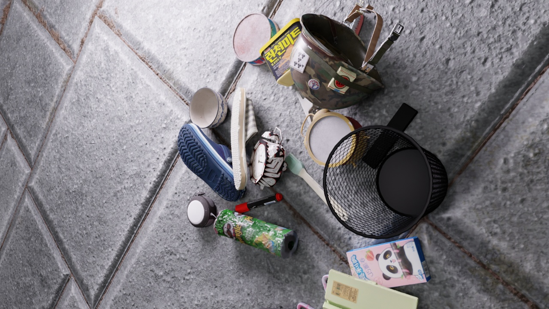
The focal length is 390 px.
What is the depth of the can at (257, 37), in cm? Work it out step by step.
Edge pixels: (263, 14), (243, 61)
True size parallel to the image plane ≈ 13.6 cm
Apparent size = √((263 - 243)² + (61 - 14)²) = 51 px
Depth = focal length × true size / apparent size = 390 × 13.6 / 51 = 104.0 cm
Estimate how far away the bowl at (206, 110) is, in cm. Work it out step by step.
Edge pixels: (208, 87), (208, 128)
True size parallel to the image plane ≈ 11.6 cm
Apparent size = 128 - 87 = 41 px
Depth = focal length × true size / apparent size = 390 × 11.6 / 41 = 110.3 cm
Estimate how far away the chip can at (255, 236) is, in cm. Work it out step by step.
Edge pixels: (215, 220), (297, 247)
True size parallel to the image plane ≈ 21.7 cm
Apparent size = √((297 - 215)² + (247 - 220)²) = 86 px
Depth = focal length × true size / apparent size = 390 × 21.7 / 86 = 98.4 cm
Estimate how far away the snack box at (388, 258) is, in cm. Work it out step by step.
Edge pixels: (351, 273), (424, 258)
True size parallel to the image plane ≈ 15.5 cm
Apparent size = √((424 - 351)² + (273 - 258)²) = 75 px
Depth = focal length × true size / apparent size = 390 × 15.5 / 75 = 80.6 cm
